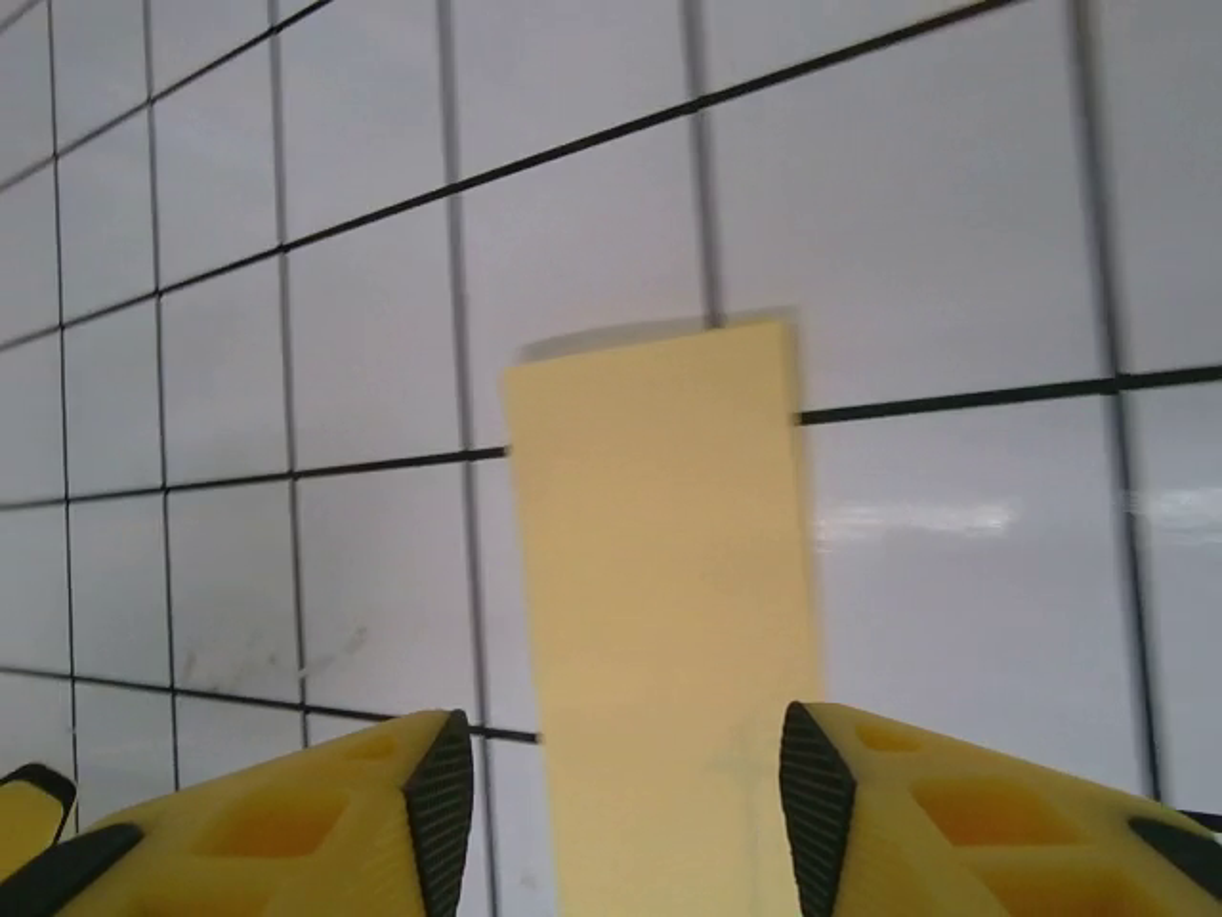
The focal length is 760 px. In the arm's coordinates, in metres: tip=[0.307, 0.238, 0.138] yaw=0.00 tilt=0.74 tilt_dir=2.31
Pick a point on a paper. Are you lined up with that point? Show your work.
Paper: at (669, 554)
Spot straight below the gripper: (876, 612)
Offset right in the image ≈ -0.062 m
Offset up in the image ≈ 0.016 m
Image right, in the arm's axes = (cos(yaw), sin(yaw)) = (cos(0.00), sin(0.00)) = (1.000, 0.000)
Image up, in the arm's axes = (-sin(yaw), cos(yaw)) = (0.000, 1.000)
Move = offset right × image right + offset up × image up = -0.062 × (1.000, 0.000) + 0.016 × (0.000, 1.000) = (-0.062, 0.016) m
New position = tip + move = (0.307, 0.238) + (-0.062, 0.016) = (0.245, 0.254) m
Distance to move = √((-0.062)² + 0.016²) = 0.064 m
Lined up (within 0.02 m)? 0.064 ≥ 0.02, so no
